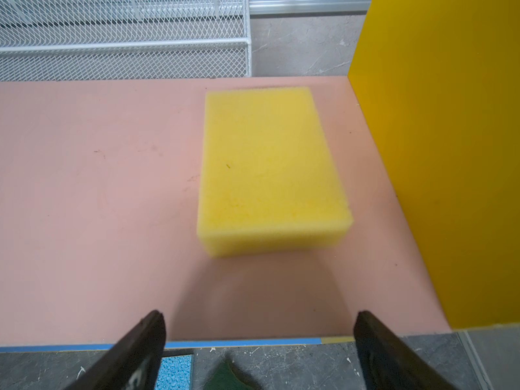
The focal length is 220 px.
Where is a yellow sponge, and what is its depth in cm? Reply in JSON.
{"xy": [272, 202], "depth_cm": 10.2}
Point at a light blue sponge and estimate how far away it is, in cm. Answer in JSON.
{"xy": [173, 377], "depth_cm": 40.4}
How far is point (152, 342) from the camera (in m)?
0.083
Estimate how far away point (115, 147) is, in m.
0.160
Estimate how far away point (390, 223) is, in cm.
12.7
